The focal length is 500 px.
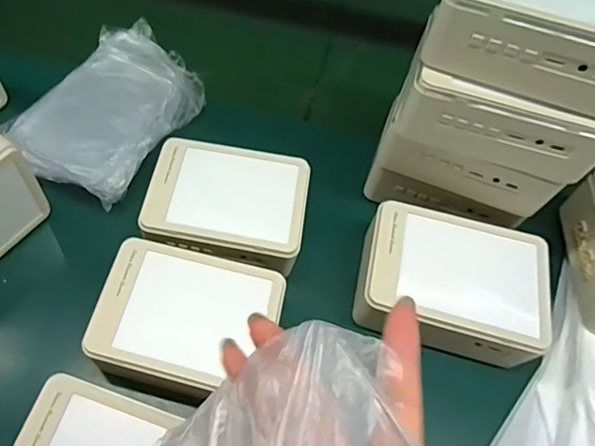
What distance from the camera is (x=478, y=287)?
512 mm

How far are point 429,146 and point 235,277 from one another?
186mm

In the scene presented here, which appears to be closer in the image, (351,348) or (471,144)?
(351,348)

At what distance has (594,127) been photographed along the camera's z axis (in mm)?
375

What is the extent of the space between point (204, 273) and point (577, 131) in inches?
11.14

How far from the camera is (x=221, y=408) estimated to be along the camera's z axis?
0.218 m

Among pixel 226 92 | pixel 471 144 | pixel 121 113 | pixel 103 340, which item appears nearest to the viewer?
pixel 103 340

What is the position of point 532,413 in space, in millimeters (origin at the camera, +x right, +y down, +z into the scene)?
(180, 151, 436)

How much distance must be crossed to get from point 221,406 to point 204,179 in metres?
0.295

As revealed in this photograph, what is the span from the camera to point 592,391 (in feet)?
1.413

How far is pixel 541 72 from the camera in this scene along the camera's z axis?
0.356m

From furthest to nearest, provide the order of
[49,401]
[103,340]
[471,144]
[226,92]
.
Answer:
[226,92], [471,144], [103,340], [49,401]

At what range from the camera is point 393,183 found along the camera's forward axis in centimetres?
49.1

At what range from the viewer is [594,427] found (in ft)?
1.368

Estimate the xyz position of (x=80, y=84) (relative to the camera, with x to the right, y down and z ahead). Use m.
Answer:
(-0.218, -0.139, 0.463)

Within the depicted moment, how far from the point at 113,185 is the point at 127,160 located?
0.028 m

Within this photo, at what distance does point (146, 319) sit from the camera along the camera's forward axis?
1.221 ft

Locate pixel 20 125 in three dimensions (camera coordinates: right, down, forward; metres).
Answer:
(-0.278, -0.097, 0.453)

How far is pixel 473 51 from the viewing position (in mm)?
357

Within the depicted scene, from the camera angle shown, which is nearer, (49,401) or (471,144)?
(49,401)

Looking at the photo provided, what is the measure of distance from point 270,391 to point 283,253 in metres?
0.219

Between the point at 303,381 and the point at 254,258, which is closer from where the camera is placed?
the point at 303,381

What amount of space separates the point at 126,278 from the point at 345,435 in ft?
0.825
